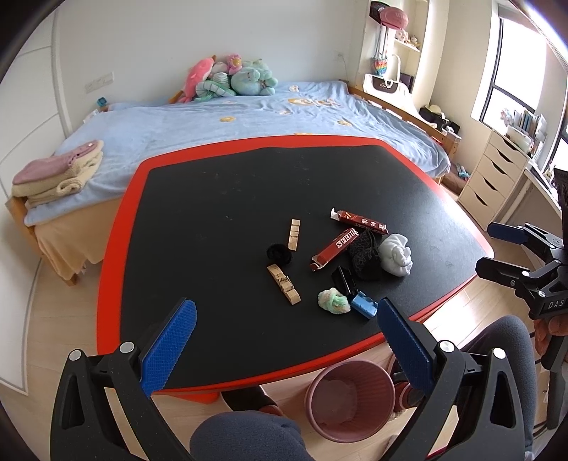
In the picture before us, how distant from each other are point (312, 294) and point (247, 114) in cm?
90.2

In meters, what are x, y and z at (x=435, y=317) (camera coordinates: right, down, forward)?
(0.612, 0.317, 0.708)

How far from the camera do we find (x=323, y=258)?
0.27m

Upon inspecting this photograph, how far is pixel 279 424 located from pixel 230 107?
3.911ft

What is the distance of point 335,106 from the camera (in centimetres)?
109.4

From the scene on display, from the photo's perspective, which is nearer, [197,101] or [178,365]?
[178,365]

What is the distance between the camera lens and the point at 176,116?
866 millimetres

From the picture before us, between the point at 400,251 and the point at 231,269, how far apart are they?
0.21m

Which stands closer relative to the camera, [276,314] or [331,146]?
[276,314]

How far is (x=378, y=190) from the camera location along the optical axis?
40.7cm

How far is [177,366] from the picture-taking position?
7.05 inches

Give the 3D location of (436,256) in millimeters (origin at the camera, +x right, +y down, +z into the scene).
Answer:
(251, 27, 303)

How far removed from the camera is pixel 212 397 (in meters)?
0.47

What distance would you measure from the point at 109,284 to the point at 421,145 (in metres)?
1.15

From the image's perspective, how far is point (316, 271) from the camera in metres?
0.27

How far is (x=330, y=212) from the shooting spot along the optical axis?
0.35 meters

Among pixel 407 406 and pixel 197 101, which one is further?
pixel 197 101

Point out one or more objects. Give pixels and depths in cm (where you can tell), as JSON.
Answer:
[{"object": "blue cover", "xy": [248, 120], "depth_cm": 79.6}, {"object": "black hair tie", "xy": [278, 253]}, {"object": "black table", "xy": [213, 220], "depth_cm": 32.0}, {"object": "green-white wad", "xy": [333, 301], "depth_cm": 23.0}]
